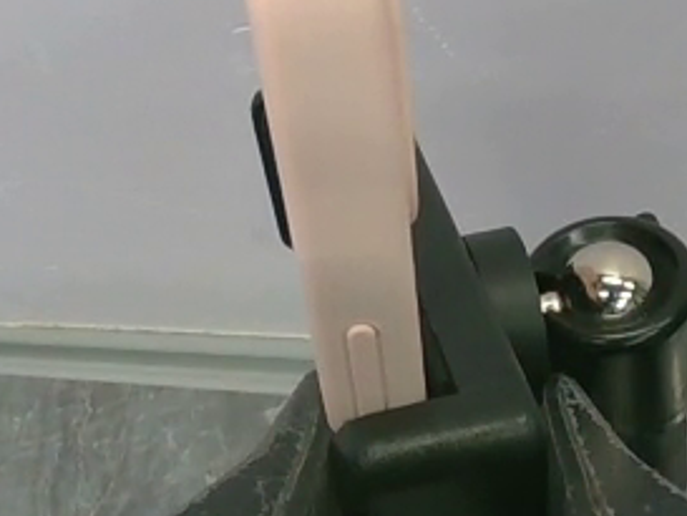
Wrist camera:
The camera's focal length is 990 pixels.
In this image, is the surface at 647,101 over 0.11 metres away from the camera? Return a boolean.
true
ok so the surface at 509,318 and the phone at 320,33, which one is further away from the camera in this shot
the surface at 509,318
What distance separates the surface at 600,124 from the camera?
0.290 metres
Estimate the camera's range to the surface at 232,240.
0.391 metres
What depth does the camera see the surface at 497,99 at?
0.294 metres
